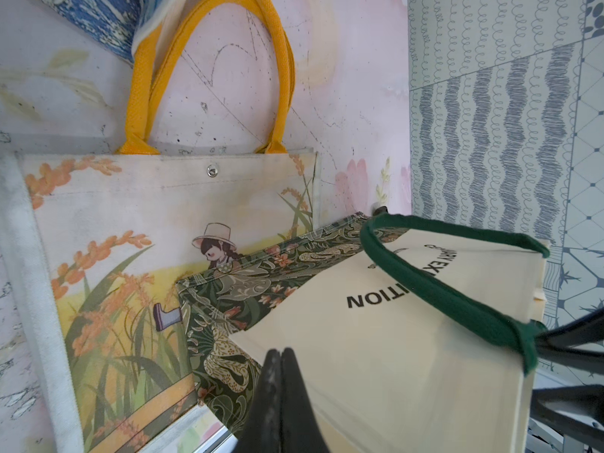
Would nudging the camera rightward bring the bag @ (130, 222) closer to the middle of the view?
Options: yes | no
no
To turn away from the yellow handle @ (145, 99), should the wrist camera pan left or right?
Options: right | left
right
